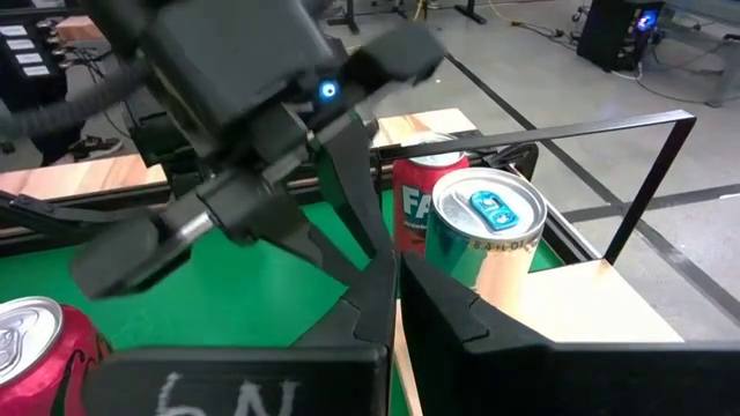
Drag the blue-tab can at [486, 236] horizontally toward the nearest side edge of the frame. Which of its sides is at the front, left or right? Right
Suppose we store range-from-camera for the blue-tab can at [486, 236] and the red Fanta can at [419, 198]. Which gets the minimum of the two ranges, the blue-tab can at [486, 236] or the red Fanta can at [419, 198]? The blue-tab can
